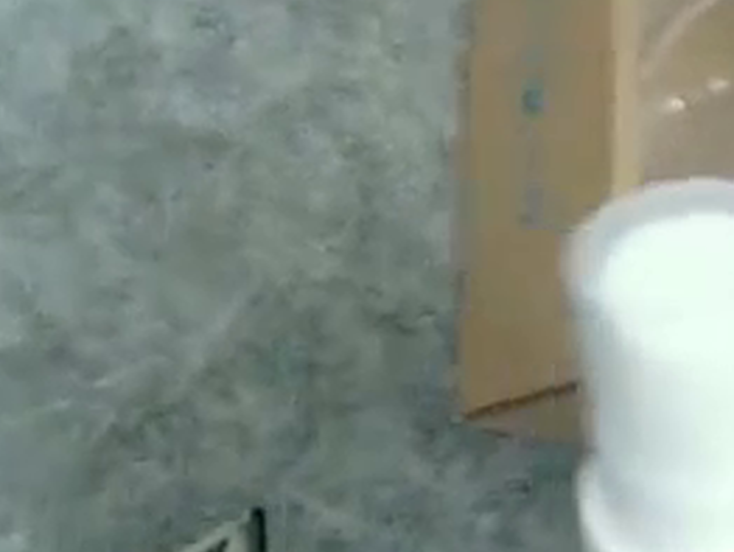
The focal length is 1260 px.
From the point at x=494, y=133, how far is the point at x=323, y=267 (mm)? approximately 40 mm
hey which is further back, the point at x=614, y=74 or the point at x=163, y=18 the point at x=163, y=18
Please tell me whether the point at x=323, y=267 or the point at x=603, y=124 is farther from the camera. the point at x=323, y=267
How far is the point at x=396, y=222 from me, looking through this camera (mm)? approximately 236 mm
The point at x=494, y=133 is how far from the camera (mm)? approximately 235 mm
